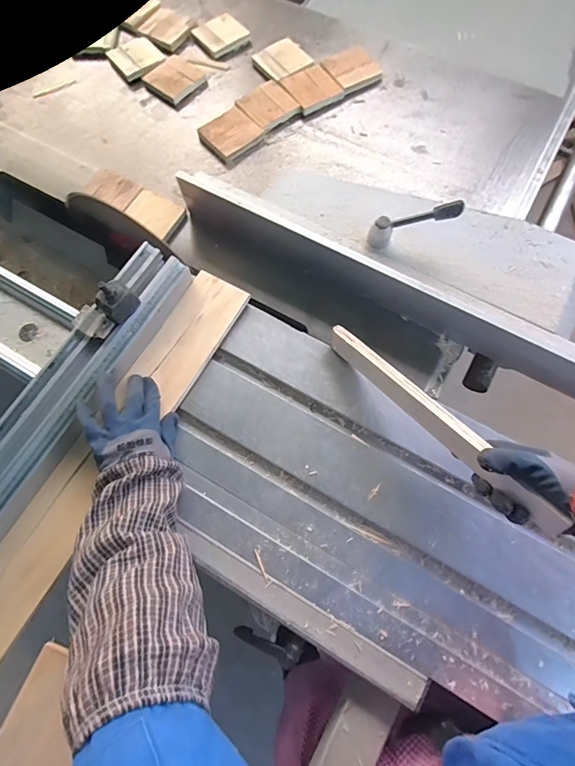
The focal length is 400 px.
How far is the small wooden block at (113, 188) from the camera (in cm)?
69.7
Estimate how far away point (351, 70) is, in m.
0.74
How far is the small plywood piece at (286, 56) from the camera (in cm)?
76.3
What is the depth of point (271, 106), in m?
0.73
